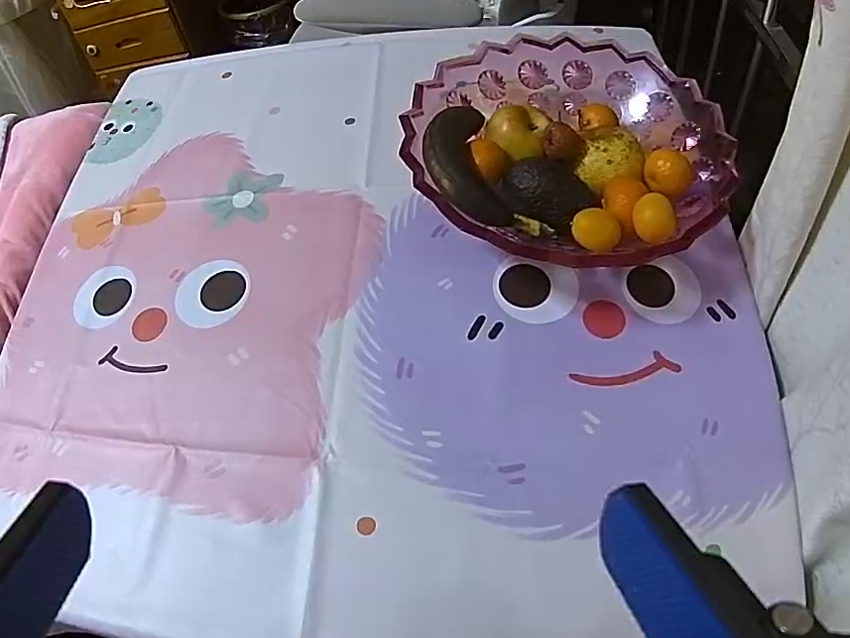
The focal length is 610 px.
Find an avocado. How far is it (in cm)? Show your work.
Pixel: (545, 191)
Edge pixels: (514, 162), (572, 216)
Size in pixels = √((572 - 514)² + (216 - 162)²) = 79 px
Actual size ≈ 5.8 cm
Distance = focal length × actual size / size in pixels = 610 × 5.8 / 79 = 44.8 cm
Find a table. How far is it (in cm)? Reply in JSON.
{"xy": [344, 600], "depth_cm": 35.3}
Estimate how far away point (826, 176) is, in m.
0.272
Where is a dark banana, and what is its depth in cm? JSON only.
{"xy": [453, 159], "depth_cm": 42.5}
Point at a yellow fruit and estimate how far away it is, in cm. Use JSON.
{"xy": [612, 154], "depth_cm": 42.7}
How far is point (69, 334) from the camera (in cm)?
51.3
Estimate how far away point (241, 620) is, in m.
0.356
